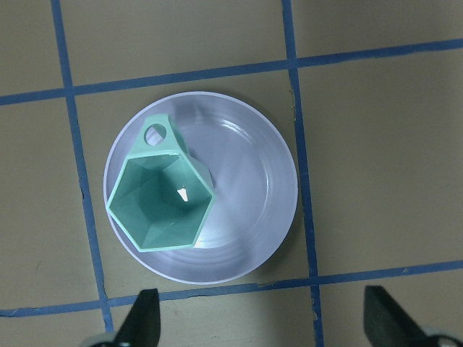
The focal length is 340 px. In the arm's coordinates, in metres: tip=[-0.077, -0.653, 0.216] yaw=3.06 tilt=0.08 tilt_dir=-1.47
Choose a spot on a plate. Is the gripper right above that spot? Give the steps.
Plate: pixel (227, 134)
Where the gripper would land: (249, 219)
Gap right in the picture ≈ -0.023 m
Gap up in the picture ≈ 0.094 m
Picture right, in the arm's axes = (cos(yaw), sin(yaw)) = (cos(3.06), sin(3.06)) = (-0.997, 0.082)
Picture up, in the arm's axes = (-sin(yaw), cos(yaw)) = (-0.082, -0.997)
Move = gap right * picture right + gap up * picture up = -0.023 * (-0.997, 0.082) + 0.094 * (-0.082, -0.997) = (0.015, -0.096) m
New position = tip + move = (-0.077, -0.653) + (0.015, -0.096) = (-0.062, -0.749) m
Length of the move = sqrt(0.015^2 + (-0.096)^2) = 0.097 m
Lined up (within 0.02 m)? 0.097 >= 0.02, so no
